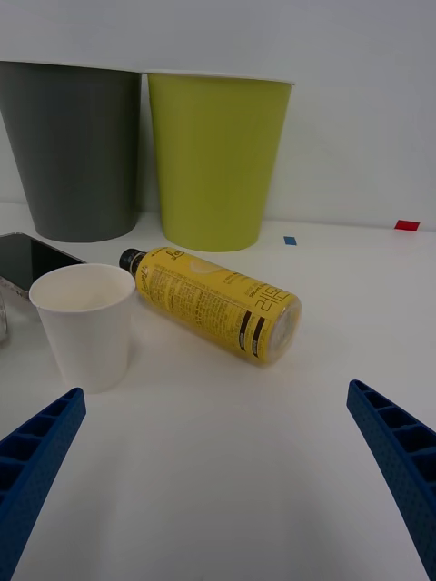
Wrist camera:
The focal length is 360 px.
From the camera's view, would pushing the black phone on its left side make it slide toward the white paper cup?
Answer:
yes
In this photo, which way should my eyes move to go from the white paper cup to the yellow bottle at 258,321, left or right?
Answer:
right
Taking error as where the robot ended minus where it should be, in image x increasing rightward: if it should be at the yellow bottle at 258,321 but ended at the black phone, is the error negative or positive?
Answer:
negative
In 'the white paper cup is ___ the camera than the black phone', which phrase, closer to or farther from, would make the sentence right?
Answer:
closer to
